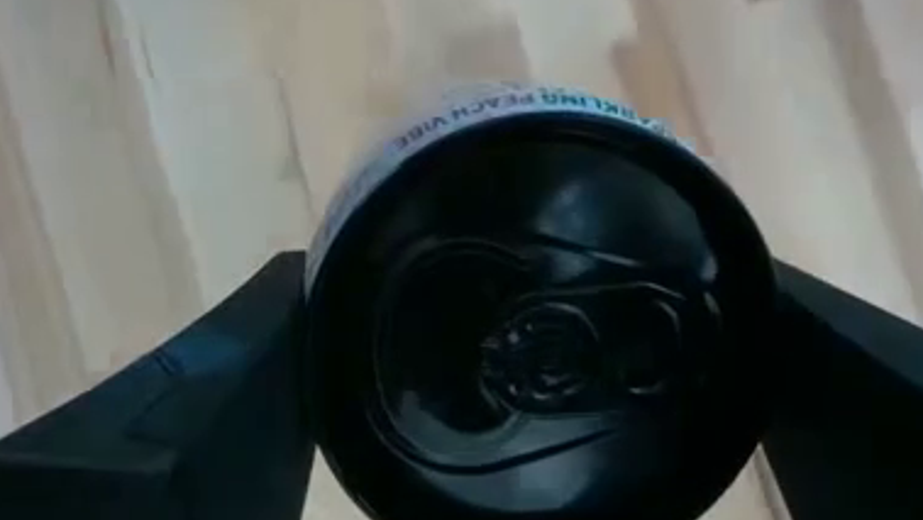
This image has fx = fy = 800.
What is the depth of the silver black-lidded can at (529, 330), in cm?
9.2
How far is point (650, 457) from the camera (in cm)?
9.1
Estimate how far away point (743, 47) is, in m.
0.297
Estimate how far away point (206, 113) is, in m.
0.281
